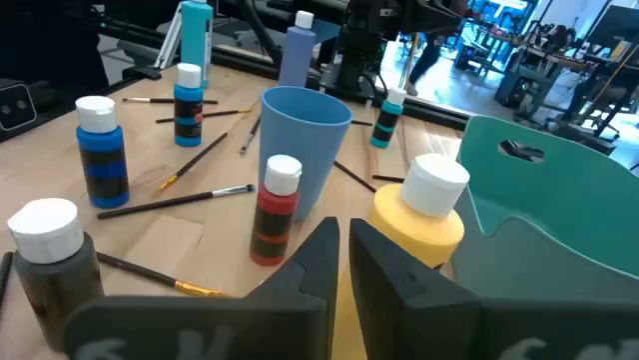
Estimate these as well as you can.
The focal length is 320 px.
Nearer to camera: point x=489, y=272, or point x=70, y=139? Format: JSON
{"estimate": "point x=489, y=272"}
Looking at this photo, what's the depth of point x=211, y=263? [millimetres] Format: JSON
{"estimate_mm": 277}
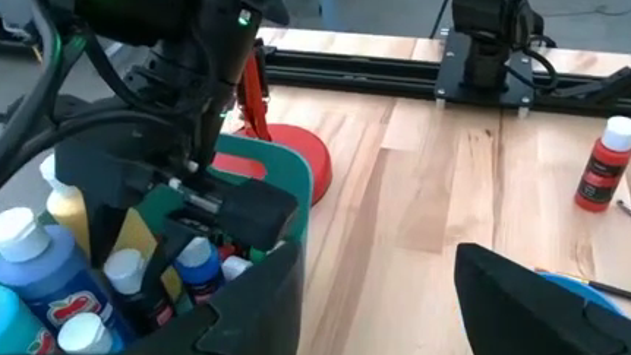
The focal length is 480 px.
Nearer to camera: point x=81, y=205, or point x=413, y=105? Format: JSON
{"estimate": "point x=81, y=205"}
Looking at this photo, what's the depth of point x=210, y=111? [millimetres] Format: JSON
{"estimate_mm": 297}
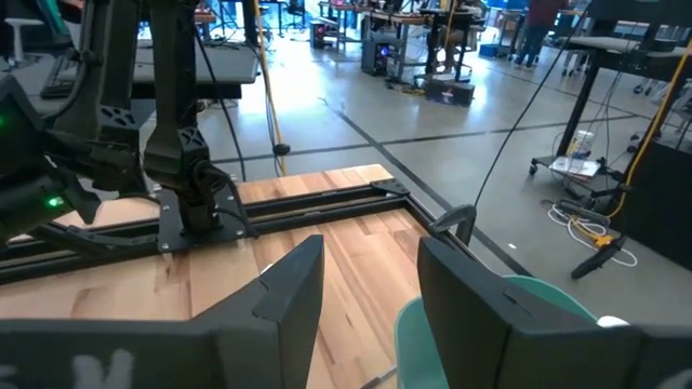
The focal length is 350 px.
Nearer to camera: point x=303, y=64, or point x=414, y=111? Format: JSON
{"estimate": "point x=414, y=111"}
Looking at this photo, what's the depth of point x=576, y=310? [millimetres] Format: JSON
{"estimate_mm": 324}
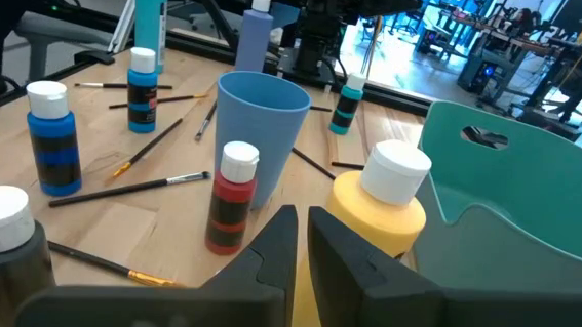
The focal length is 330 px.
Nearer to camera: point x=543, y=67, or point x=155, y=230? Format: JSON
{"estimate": "point x=155, y=230"}
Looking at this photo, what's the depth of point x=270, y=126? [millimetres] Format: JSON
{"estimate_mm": 274}
